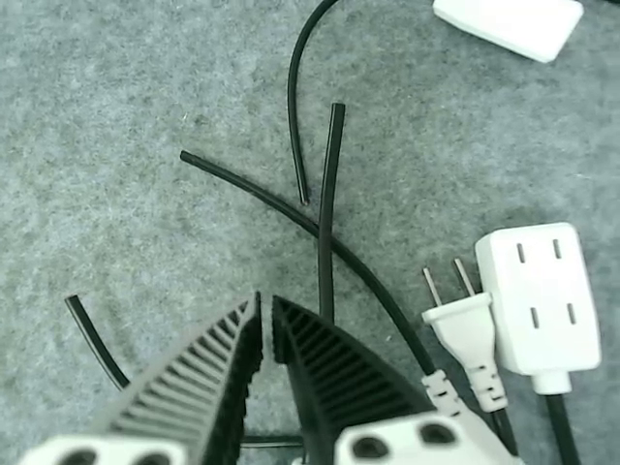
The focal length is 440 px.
The distance from the camera to the point at (511, 181) is 160 mm.
The point at (241, 326) sits 107 mm from the camera.
From the point at (511, 181) to the point at (388, 162) it is 44 mm.
